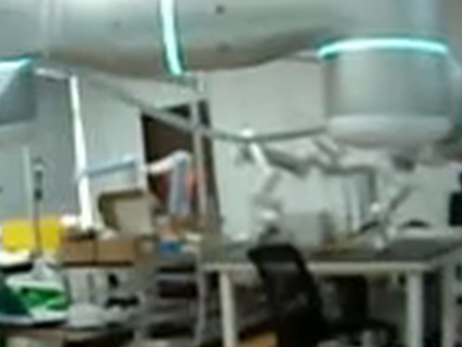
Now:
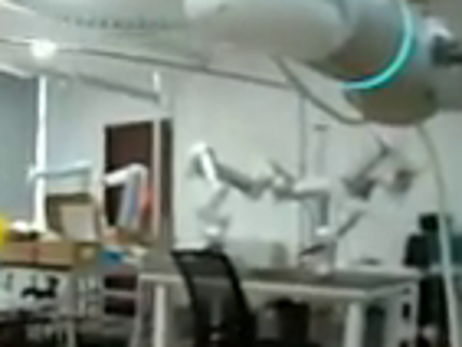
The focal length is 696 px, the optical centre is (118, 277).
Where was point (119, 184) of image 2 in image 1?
[164, 173]
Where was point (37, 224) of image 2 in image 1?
[89, 219]
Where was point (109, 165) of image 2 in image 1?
[151, 153]
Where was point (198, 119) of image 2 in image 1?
[233, 100]
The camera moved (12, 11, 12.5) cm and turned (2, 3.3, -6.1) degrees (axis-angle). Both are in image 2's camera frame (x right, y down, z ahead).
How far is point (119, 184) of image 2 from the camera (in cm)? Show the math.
Same point in image 1: (164, 173)
Lens distortion: small
With the camera's turn undone = (164, 173) rotated by (-2, -3.3, 6.1) degrees = (133, 201)
Shift in y = 201 - 184 = 17 px
Pixels from centre = 201 - 277 = -76 px
Depth = (focal length * move down - pixels from centre * move ahead) / shift = (696 * 11 - (-76) * 12.5) / 17 = (7656 - (-950)) / 17 = 8606 / 17 = 506.2 cm
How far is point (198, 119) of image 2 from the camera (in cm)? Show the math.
Same point in image 1: (233, 100)
Lens distortion: too large to triangulate
Depth by eye ≈ 504.0 cm
